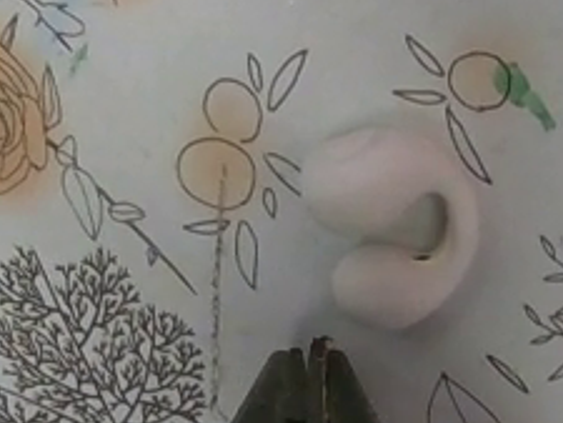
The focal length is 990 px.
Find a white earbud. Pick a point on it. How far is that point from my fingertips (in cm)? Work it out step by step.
Where the fingertips would meet: pixel (309, 373), depth ≈ 14.9 cm
White earbud: pixel (364, 178), depth ≈ 14.0 cm
Forward = object depth - fingertip depth = 14.0 - 14.9 = -0.9 cm
Right of the fingertips ≈ 0.8 cm
Down from the fingertips ≈ -2.9 cm
Total distance = √(forward² + right² + down²) = √((-0.9)² + 0.8² + (-2.9)²) = 3.1 cm
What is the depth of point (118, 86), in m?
0.15
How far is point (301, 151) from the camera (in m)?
0.14
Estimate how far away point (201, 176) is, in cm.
14.9
